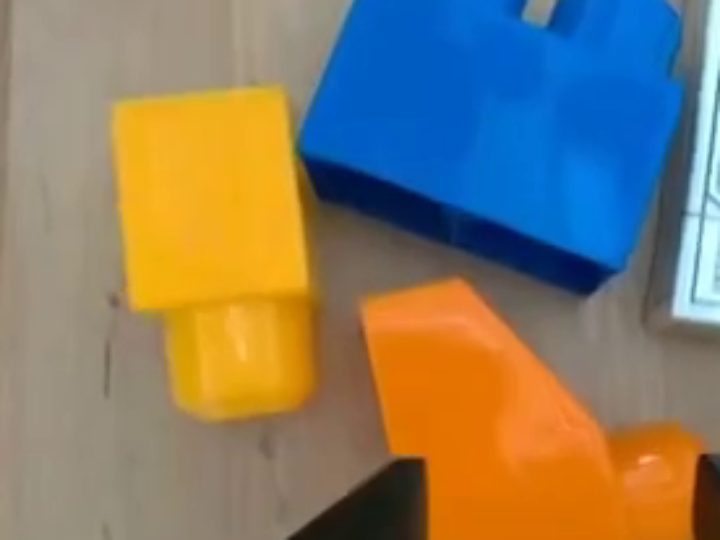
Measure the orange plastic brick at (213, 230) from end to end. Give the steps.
Physical span ≈ 5.8 cm
Edges: (200, 95), (233, 419)
Span in the image = √((233 - 200)² + (419 - 95)²) = 326 px
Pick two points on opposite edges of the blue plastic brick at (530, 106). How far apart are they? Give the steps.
Physical span ≈ 6.3 cm
Edges: (341, 36), (664, 156)
Span in the image = √((664 - 341)² + (156 - 36)²) = 345 px
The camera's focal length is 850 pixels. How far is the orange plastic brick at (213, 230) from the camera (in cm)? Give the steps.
Depth = focal length × physical span / span in the image = 850 × 5.8 / 326 = 15.1 cm
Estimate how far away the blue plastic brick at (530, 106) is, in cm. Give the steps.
Depth = focal length × physical span / span in the image = 850 × 6.3 / 345 = 15.5 cm
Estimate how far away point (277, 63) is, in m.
0.182
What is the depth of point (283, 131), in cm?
15.0
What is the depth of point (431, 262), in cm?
18.1
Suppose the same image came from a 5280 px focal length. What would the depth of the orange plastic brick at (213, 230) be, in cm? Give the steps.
Depth = focal length × physical span / span in the image = 5280 × 5.8 / 326 = 93.9 cm
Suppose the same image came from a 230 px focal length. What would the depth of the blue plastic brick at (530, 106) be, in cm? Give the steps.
Depth = focal length × physical span / span in the image = 230 × 6.3 / 345 = 4.2 cm
